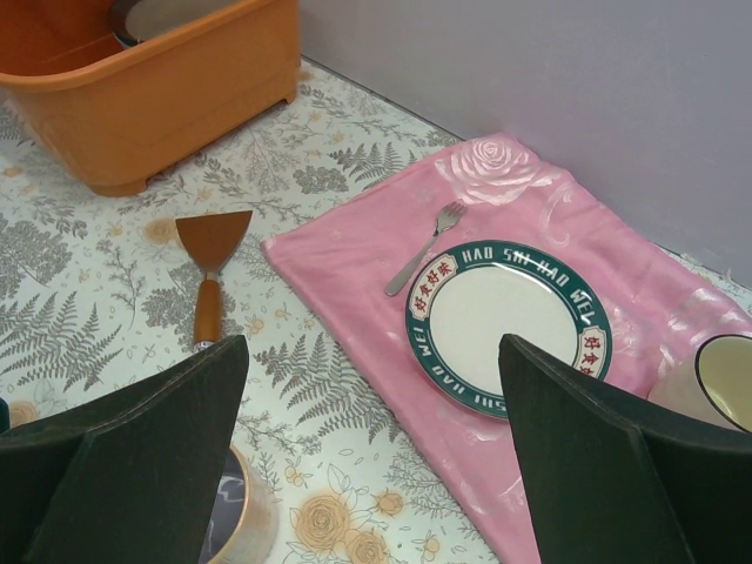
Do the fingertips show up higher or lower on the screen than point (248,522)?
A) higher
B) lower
A)
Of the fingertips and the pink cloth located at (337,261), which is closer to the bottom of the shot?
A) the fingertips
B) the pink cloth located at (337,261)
A)
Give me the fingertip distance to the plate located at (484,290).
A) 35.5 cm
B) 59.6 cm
A)
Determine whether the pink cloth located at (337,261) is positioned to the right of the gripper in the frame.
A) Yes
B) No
B)
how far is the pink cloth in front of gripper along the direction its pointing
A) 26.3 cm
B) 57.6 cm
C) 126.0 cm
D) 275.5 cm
A)
